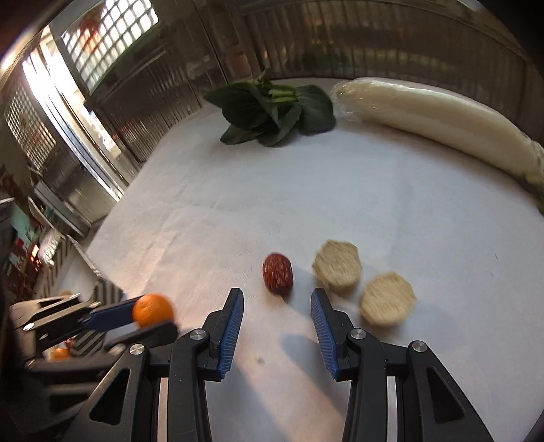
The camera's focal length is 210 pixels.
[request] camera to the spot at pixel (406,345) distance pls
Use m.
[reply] 0.097 metres
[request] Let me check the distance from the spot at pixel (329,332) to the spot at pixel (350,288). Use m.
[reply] 0.049 metres
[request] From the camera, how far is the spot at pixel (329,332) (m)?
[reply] 0.080 metres
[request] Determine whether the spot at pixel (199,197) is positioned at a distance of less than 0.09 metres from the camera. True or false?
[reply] false
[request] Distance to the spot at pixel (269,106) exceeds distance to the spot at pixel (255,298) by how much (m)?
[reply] 0.066 metres
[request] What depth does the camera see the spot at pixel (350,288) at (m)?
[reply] 0.121 metres
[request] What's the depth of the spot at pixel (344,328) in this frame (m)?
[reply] 0.081 metres
